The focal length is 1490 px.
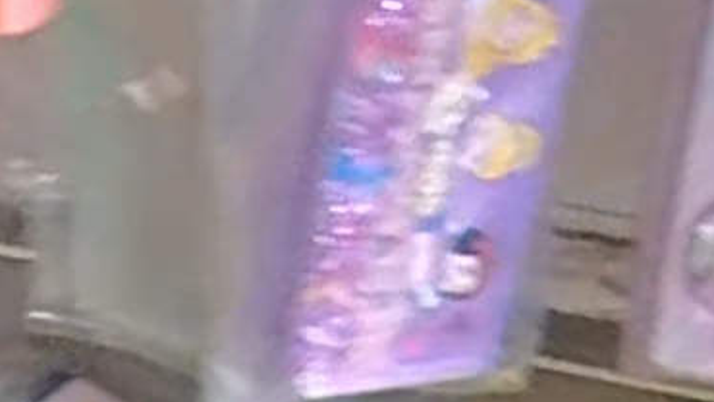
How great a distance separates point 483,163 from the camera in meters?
0.510

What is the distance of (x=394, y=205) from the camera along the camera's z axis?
494 mm

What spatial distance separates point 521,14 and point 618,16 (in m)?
0.067

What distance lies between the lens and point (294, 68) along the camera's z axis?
1.557ft

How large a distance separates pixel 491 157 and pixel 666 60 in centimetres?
6.8

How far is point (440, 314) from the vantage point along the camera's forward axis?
52.0 cm

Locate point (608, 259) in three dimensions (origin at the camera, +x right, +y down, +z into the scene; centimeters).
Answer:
(10.8, 2.5, 63.8)

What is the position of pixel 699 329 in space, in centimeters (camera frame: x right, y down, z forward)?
(11.9, 4.5, 52.1)

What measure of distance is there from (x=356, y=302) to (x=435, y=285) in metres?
0.031

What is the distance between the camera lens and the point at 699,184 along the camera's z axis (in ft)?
1.670

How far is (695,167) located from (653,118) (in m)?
0.022

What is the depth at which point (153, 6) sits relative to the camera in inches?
20.10

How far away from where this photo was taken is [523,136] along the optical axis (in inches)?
20.30

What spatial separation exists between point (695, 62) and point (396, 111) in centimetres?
9.8

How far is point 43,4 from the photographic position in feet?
1.692

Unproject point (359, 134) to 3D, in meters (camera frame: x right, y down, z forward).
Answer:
(0.001, -0.022, 0.480)

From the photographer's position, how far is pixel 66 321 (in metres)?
0.612
